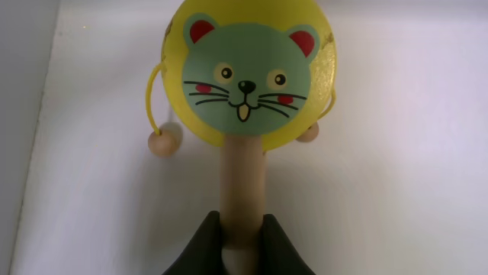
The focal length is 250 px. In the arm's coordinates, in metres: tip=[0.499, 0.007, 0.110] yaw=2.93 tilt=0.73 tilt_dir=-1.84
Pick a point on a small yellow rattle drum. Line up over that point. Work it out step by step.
Small yellow rattle drum: at (246, 67)
Where the gripper would land: (243, 216)
Error right in the image ≈ -0.002 m
Error up in the image ≈ 0.049 m
Image right, in the arm's axes = (cos(yaw), sin(yaw)) = (cos(2.93), sin(2.93)) = (-0.978, 0.210)
Image up, in the arm's axes = (-sin(yaw), cos(yaw)) = (-0.210, -0.978)
Move = error right × image right + error up × image up = -0.002 × (-0.978, 0.210) + 0.049 × (-0.210, -0.978) = (-0.008, -0.048) m
New position = tip + move = (0.499, 0.007) + (-0.008, -0.048) = (0.491, -0.041) m
Distance to move = √((-0.008)² + (-0.048)²) = 0.049 m
Lined up to begin with (within 0.02 m)? 0.049 ≥ 0.02, so no
